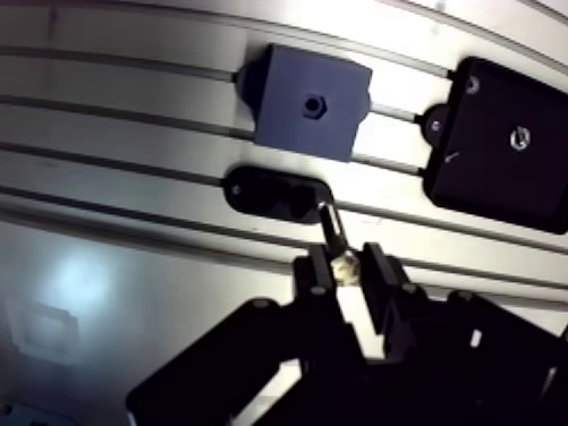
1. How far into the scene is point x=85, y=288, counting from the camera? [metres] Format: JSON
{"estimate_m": 0.437}
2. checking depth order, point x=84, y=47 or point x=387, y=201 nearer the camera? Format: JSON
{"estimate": "point x=84, y=47"}
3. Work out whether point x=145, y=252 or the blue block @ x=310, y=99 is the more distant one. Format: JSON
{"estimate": "point x=145, y=252"}
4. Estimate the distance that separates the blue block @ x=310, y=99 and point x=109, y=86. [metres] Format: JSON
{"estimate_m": 0.185}
